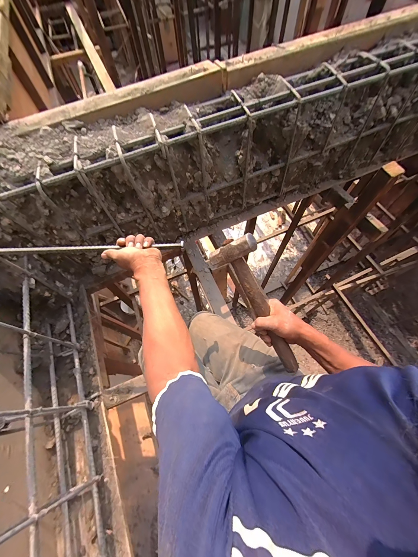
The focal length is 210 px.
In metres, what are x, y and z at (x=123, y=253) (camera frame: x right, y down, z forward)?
(-0.173, -0.052, 0.434)

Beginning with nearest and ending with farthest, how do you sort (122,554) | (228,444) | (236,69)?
(228,444) → (122,554) → (236,69)

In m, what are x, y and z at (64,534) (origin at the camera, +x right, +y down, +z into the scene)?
(-0.322, 0.570, 0.478)

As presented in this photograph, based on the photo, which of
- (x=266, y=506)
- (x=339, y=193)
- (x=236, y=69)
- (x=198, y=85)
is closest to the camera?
(x=266, y=506)

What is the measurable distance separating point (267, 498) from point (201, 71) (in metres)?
0.860

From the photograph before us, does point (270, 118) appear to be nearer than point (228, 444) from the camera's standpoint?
No

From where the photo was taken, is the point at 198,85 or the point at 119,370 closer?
the point at 198,85

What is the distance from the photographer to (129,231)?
2.318 ft

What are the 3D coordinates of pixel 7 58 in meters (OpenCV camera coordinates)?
(-0.646, -0.705, 0.688)

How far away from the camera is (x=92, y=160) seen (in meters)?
0.532

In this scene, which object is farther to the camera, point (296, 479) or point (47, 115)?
point (47, 115)

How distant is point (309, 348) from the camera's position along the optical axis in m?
0.440

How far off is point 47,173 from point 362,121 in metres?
0.979

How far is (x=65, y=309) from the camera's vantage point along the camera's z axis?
68.8cm

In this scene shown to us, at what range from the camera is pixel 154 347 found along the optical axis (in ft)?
1.122

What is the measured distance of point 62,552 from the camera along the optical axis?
472 mm

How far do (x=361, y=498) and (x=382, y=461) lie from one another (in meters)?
0.029

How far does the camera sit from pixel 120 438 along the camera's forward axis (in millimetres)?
1452

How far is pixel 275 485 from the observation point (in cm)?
13.3

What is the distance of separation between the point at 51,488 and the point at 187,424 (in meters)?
0.605

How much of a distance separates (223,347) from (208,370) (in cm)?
8.3

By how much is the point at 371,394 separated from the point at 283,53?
917 mm

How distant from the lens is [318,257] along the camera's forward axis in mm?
1111
